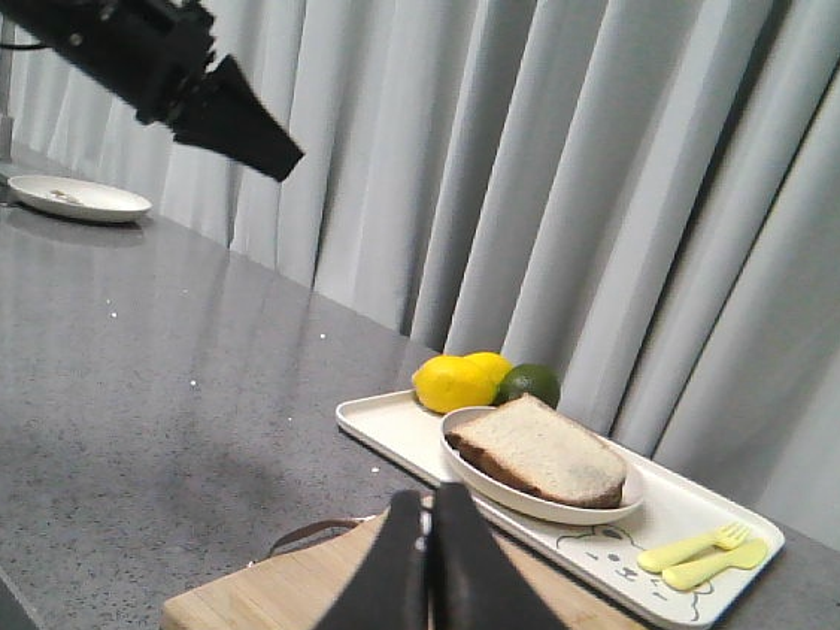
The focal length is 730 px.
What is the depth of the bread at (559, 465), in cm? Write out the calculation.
Real span ≈ 14.2 cm
Endpoints: (479, 417), (619, 502)
Span in the image = sqrt((619 - 479)^2 + (502 - 417)^2) = 164 px
Depth = focal length * real span / span in the image = 730 * 14.2 / 164 = 63.2 cm
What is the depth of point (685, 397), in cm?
80.6
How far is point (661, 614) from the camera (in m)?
0.504
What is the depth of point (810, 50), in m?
0.698
